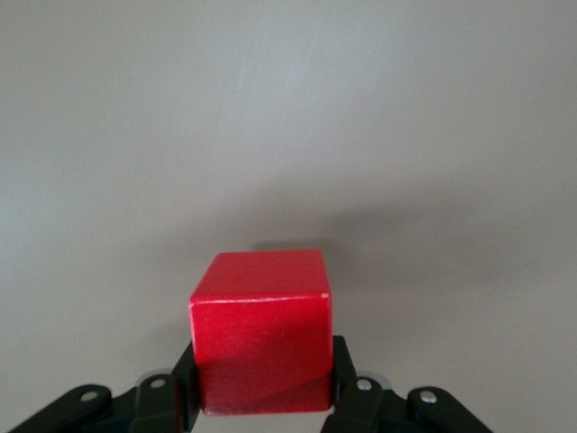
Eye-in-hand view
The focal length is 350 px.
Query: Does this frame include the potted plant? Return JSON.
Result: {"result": false}
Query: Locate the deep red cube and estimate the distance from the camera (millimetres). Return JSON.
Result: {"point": [261, 328], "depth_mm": 119}
